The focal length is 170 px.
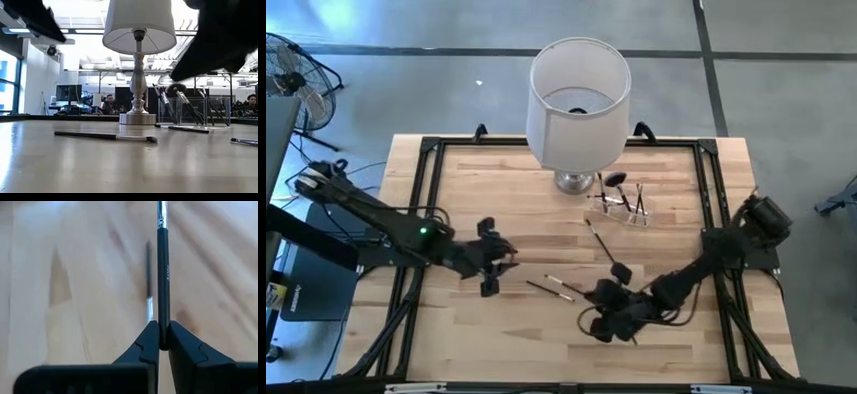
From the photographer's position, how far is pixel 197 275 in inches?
8.69

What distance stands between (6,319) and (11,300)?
2.8cm

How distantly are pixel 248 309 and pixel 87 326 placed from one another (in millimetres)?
186

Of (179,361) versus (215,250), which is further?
(215,250)

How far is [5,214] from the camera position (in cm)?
37.9

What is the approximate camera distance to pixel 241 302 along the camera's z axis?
189 mm

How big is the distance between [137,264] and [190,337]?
0.183m

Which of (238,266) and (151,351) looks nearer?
(151,351)

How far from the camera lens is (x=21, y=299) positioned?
0.815ft

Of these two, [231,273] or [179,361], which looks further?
[231,273]

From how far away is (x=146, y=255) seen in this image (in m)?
0.255

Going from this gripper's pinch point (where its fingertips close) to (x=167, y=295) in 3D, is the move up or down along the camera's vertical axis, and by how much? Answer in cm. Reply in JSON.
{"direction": "up", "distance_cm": 2.0}

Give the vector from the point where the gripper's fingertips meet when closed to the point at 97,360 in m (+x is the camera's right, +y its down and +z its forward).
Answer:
(-0.056, 0.047, 0.079)

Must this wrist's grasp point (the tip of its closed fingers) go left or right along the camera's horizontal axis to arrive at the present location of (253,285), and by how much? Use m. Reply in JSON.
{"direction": "right", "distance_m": 0.130}

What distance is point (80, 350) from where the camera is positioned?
19.5 cm

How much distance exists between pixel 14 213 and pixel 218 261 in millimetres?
402

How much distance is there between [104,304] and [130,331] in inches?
2.02

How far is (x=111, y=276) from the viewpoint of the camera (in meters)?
0.244

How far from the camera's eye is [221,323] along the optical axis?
0.181 metres

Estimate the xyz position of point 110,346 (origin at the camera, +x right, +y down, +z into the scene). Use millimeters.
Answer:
(-19, 53, 192)

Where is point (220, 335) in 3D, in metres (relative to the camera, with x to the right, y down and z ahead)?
(0.097, 0.041, 0.175)

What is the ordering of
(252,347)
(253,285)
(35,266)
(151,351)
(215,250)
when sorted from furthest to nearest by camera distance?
1. (35,266)
2. (215,250)
3. (253,285)
4. (252,347)
5. (151,351)

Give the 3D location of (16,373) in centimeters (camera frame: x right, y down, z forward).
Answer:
(-11.7, 8.0, 19.5)

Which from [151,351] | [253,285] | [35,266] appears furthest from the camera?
[35,266]

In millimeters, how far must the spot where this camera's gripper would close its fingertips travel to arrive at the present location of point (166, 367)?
82

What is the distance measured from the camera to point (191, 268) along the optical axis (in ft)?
0.747

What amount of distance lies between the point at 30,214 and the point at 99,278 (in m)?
0.238
